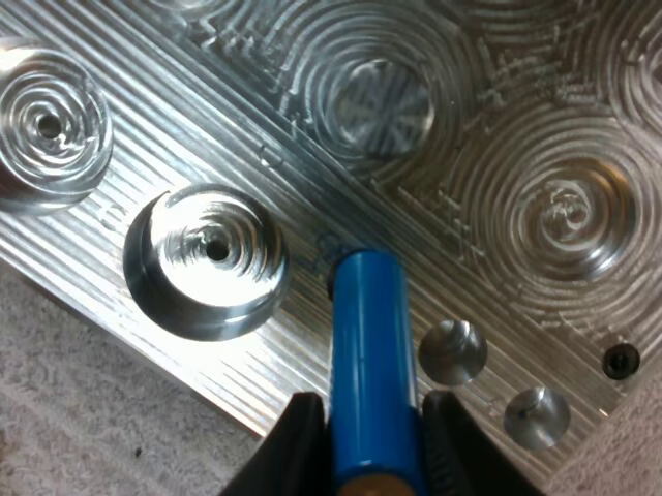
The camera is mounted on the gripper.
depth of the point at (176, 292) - 0.164 m
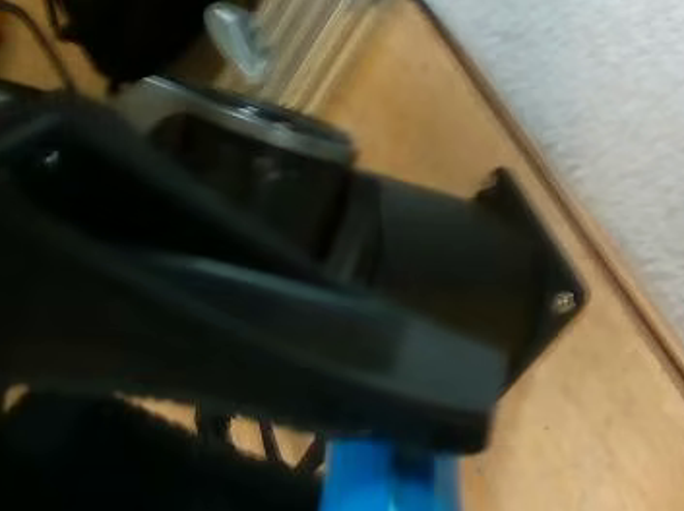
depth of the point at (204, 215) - 0.153 m
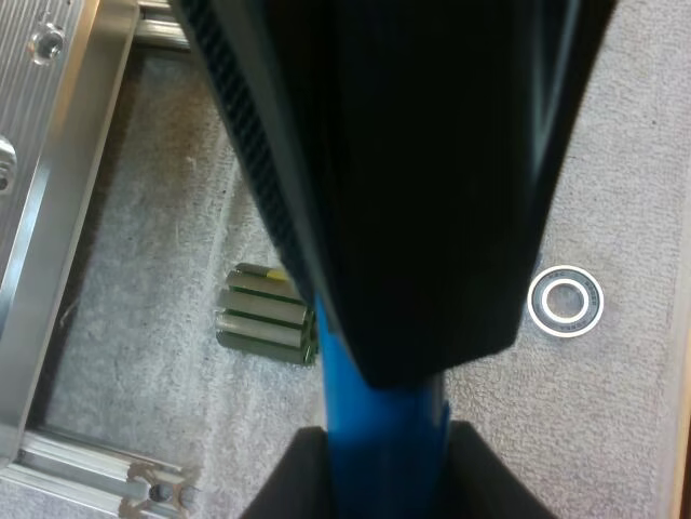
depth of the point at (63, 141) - 0.288 m
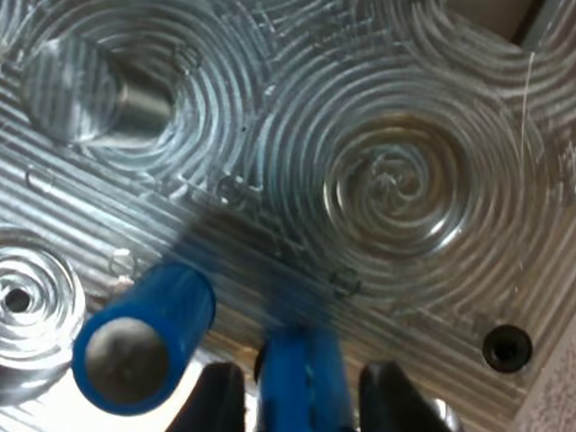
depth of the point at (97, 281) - 0.166 m
